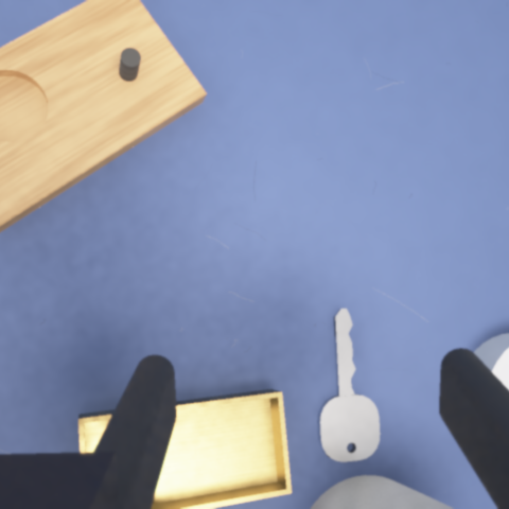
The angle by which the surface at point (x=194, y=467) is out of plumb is 90 degrees.
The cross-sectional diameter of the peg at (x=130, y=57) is 0.7 centimetres.
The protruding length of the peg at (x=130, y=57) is 1.3 centimetres.
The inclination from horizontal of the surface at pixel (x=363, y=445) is 0 degrees.
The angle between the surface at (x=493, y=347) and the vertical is 0 degrees.
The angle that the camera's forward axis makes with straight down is 17 degrees.
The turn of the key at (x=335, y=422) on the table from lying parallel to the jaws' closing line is 89 degrees.
